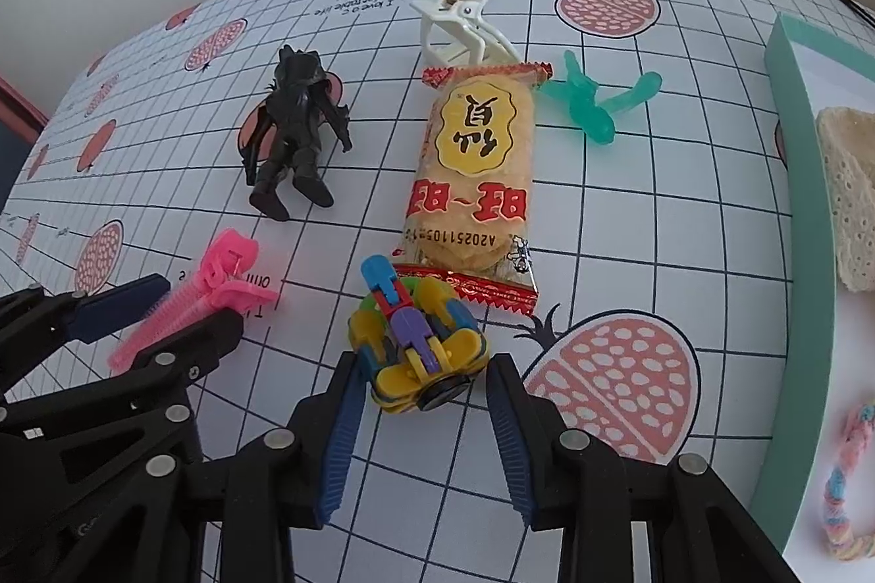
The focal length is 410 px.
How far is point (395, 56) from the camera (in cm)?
21.5
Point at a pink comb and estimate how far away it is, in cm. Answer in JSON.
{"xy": [214, 287], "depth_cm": 14.9}
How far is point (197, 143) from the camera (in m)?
0.239
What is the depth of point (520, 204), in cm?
13.7
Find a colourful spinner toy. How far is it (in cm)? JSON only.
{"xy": [434, 352], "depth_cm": 10.9}
